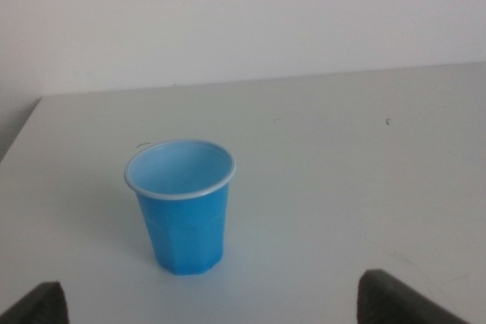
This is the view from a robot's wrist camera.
Input: How far should I advance the hand so its fingertips are level with the cup located at <178, 173>? In centimeters, please. Roughly is fine. Digits only.
Output: 23
Input: Is the closest approach of the TCP's axis to the cup located at <178, 173> within 3 cm? Answer yes or no.
Output: No.
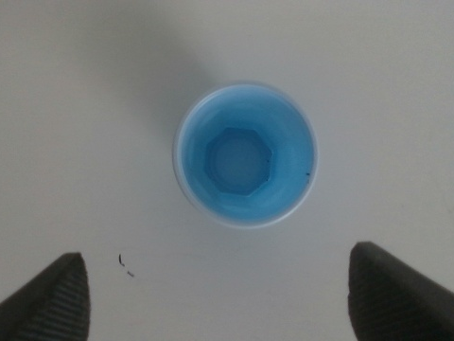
Input: How far should I advance the hand so its fingertips are level with the cup located at <244, 150>? In centimeters, please. Roughly is fine. Digits only.
Output: 17
